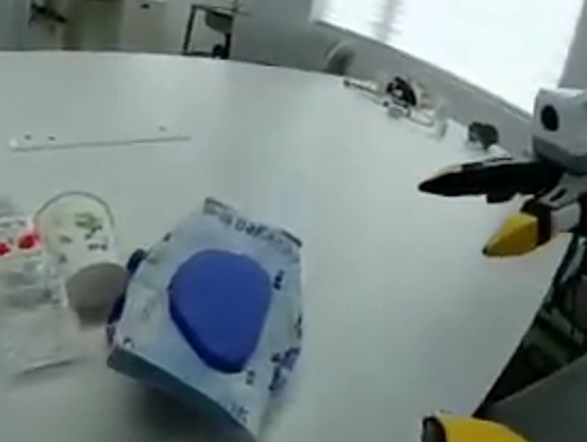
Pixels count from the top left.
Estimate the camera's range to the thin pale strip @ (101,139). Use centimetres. ~61.0 cm
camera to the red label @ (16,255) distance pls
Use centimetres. ~27.3 cm
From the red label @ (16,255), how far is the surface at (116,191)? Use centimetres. ~23.5 cm
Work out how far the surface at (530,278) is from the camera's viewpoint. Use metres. ~0.705 m
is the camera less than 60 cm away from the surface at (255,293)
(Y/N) Y
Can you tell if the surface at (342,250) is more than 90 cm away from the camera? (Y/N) N
